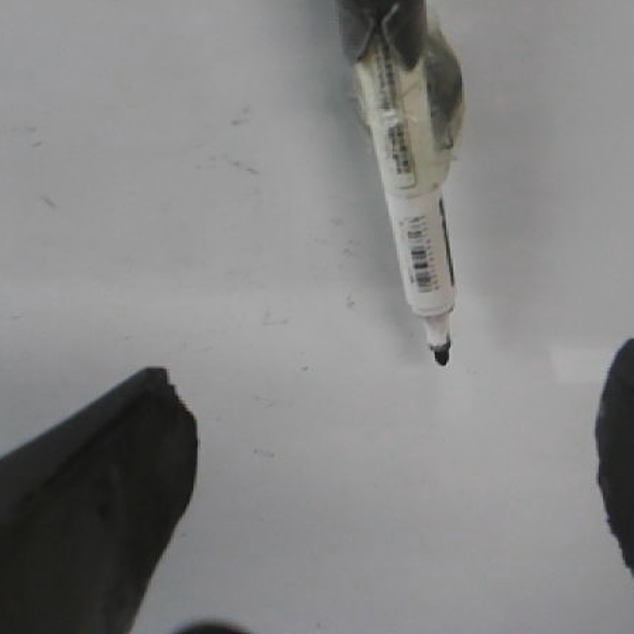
Work out how far left or right the marker is from the claw. Tell me briefly.
Approximately 0.2 cm right.
Ignoring left-right and up-down, how far ahead of the fingers along the gripper's axis is the marker? Tell me briefly.
Looks like 6.4 cm.
